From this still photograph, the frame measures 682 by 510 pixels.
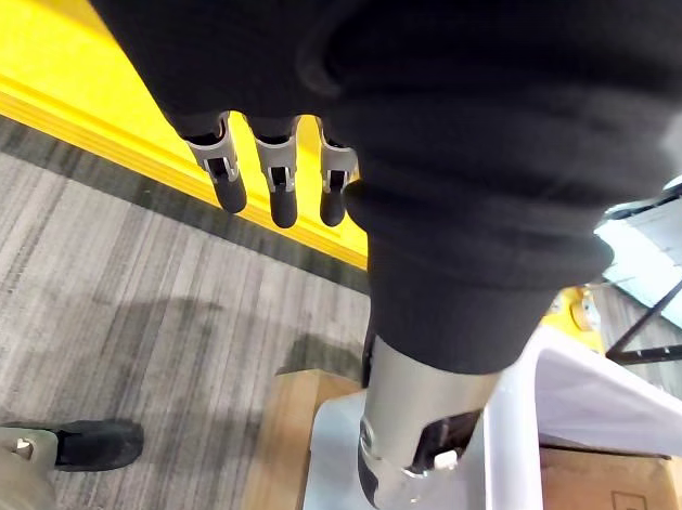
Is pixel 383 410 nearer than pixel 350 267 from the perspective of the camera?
Yes

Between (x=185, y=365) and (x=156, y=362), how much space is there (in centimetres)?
4.3

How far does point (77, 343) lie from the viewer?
1.606ft

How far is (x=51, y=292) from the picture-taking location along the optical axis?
49.4 cm

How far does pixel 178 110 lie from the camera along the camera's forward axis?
95 millimetres

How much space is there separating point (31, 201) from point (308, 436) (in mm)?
589

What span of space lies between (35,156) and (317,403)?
24.39 inches

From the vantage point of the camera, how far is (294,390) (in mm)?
611

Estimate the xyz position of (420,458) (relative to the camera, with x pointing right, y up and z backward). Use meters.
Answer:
(0.019, -0.050, -0.079)

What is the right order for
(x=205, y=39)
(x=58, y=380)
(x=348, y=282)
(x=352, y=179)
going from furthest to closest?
(x=348, y=282)
(x=58, y=380)
(x=352, y=179)
(x=205, y=39)

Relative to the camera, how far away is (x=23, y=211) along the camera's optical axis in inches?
20.05

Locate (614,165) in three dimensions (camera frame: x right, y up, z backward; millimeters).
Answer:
(39, 13, -47)

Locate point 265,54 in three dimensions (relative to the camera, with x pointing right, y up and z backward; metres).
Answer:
(-0.014, 0.038, -0.065)

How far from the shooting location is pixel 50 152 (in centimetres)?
55.3

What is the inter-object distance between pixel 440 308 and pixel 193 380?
0.584m

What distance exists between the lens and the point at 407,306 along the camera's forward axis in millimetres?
65

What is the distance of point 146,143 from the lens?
1.515 ft

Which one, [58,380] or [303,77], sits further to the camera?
[58,380]

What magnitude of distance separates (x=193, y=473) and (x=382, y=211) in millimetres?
608

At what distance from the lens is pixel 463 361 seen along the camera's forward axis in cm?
6.4

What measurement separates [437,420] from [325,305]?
0.644 metres

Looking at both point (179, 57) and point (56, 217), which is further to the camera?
point (56, 217)

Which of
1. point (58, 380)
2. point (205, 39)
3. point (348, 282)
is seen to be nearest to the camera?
point (205, 39)
